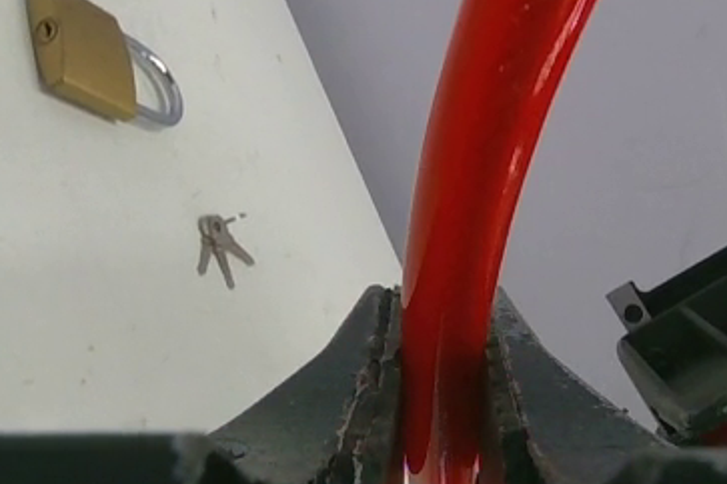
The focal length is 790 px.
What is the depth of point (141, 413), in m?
0.338
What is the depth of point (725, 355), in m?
0.205
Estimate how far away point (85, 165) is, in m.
0.376
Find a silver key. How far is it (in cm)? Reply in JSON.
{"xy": [217, 243], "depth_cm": 45.0}
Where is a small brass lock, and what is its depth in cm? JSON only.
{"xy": [89, 59], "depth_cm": 38.9}
